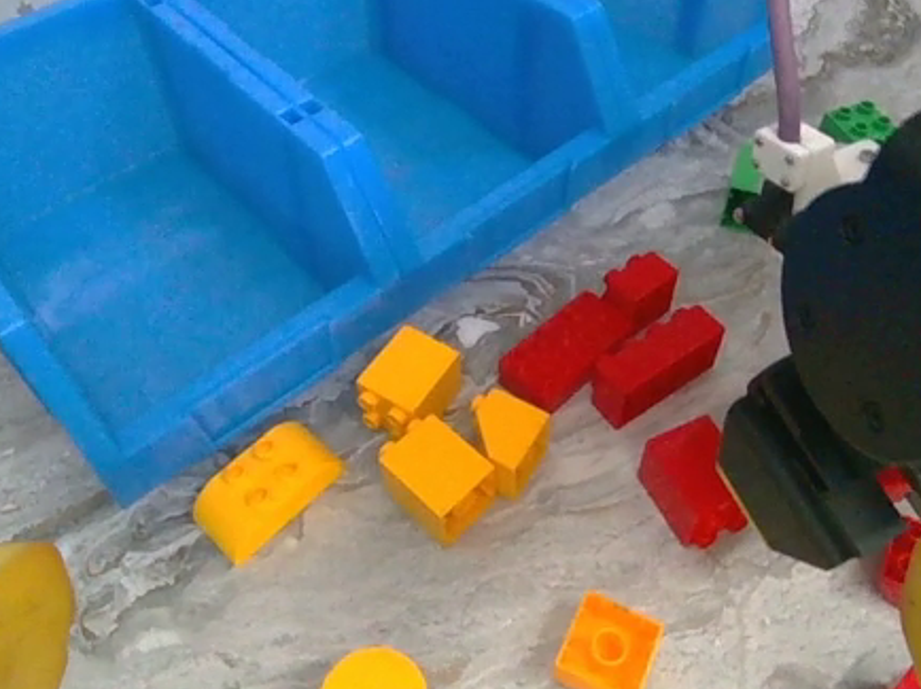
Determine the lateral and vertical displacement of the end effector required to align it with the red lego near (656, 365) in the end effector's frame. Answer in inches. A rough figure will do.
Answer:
To center the red lego near (656, 365) on the tool axis, the gripper moves 3 inches to the right and 5 inches down.
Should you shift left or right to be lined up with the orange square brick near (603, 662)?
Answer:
Right, judging by the image.
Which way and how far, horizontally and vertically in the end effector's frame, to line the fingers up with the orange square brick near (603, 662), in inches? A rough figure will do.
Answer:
The alignment correction needed for the orange square brick near (603, 662) in gripper coordinates is 2 inches to the right and 7 inches down.
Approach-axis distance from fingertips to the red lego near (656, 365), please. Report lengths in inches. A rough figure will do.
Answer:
That'd be 10 inches.
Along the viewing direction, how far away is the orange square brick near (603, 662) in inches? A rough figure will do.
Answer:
Its depth is about 12 inches.
